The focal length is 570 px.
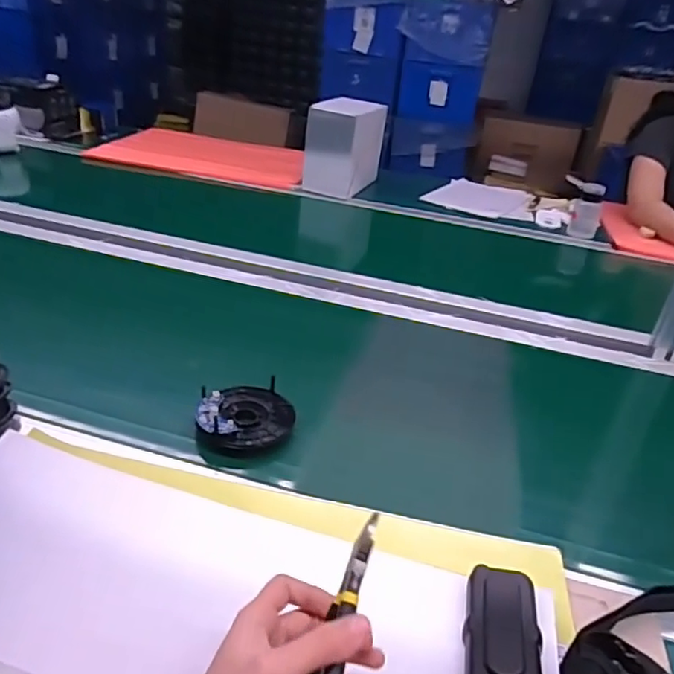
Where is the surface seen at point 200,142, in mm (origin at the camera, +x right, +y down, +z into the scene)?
(-415, -592, 1722)

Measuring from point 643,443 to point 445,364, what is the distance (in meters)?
0.373

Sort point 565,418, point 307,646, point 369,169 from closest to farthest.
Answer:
point 307,646, point 565,418, point 369,169

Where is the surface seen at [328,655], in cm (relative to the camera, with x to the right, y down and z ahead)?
(-0.4, 16.3, 29.1)

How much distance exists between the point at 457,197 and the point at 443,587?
1160 millimetres

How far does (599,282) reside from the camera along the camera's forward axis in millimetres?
1650

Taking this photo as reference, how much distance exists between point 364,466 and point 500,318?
354 mm

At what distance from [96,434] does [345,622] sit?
0.384 meters

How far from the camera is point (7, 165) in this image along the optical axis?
1.426 meters

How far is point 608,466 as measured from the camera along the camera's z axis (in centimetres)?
90.5

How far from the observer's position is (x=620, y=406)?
887 mm

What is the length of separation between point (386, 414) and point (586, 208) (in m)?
0.854

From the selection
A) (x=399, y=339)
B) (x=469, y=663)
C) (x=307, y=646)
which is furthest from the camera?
(x=399, y=339)

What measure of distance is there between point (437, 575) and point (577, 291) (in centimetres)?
143.3

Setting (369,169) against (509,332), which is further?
(369,169)

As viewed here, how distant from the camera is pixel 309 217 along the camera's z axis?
1.398m

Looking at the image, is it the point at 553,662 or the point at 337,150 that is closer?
the point at 553,662

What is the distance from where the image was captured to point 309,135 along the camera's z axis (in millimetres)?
1302

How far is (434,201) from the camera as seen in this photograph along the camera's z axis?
4.661 ft

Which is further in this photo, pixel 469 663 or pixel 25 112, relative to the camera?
pixel 25 112

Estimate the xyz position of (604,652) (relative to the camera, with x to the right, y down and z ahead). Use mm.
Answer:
(179, 210, 378)

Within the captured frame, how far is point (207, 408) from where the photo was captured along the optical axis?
0.593m

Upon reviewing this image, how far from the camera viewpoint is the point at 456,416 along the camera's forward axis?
74.9 cm
